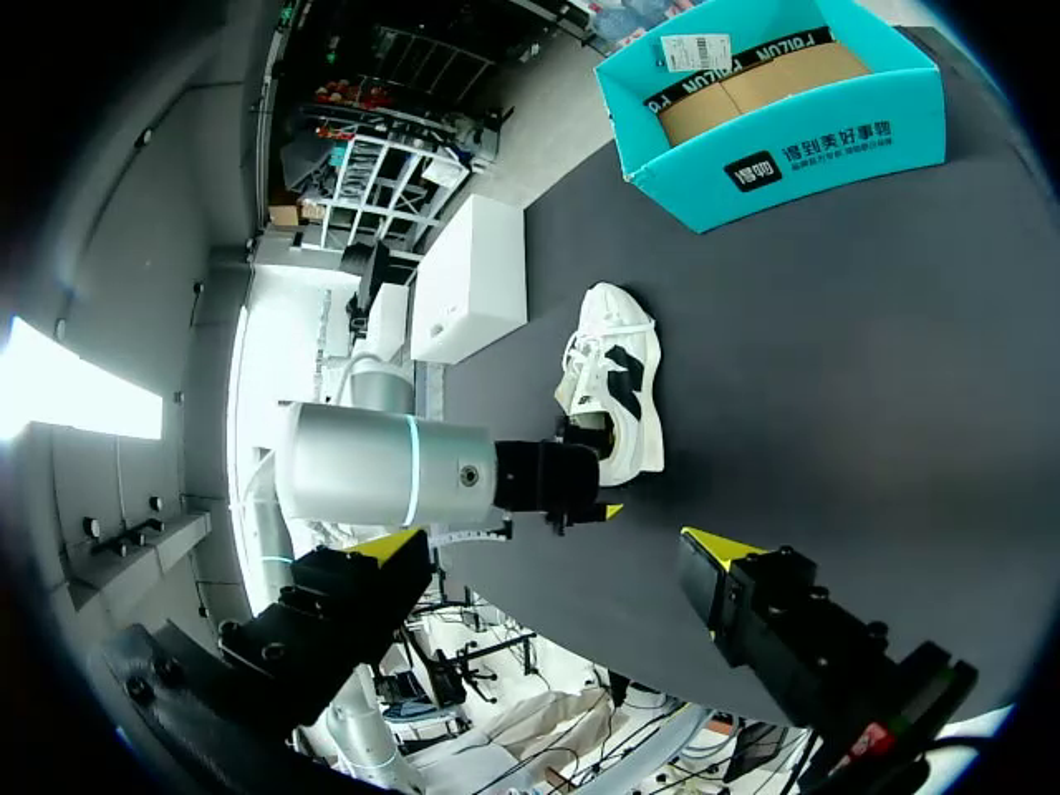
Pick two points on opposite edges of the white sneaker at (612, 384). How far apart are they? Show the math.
Actual span ≈ 12.7 cm
Edge pixels: (558, 386), (653, 383)
Span in pixels = √((653 - 558)² + (386 - 383)²) = 95 px
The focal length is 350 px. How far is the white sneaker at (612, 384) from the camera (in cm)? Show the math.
Depth = focal length · actual span / span in pixels = 350 · 12.7 / 95 = 46.8 cm
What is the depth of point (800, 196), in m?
0.280
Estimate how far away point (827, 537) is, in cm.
26.9
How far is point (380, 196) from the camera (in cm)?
350.1
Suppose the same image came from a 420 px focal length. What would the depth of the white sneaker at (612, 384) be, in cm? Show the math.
Depth = focal length · actual span / span in pixels = 420 · 12.7 / 95 = 56.1 cm
